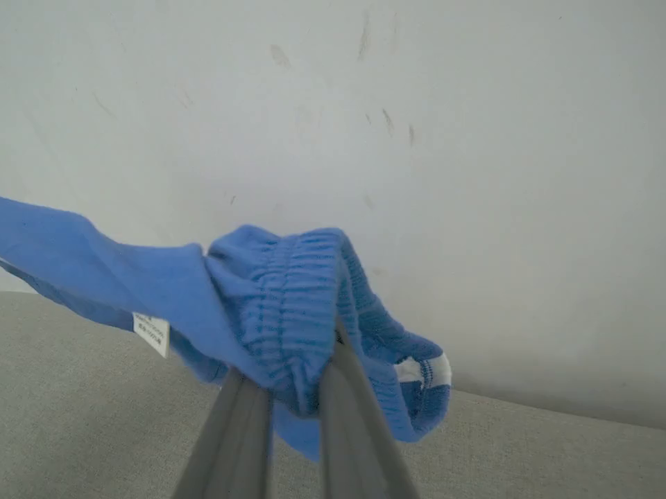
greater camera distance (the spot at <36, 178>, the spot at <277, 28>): spot at <36, 178>
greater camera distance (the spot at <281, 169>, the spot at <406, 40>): spot at <281, 169>
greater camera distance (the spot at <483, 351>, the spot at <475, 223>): spot at <483, 351>
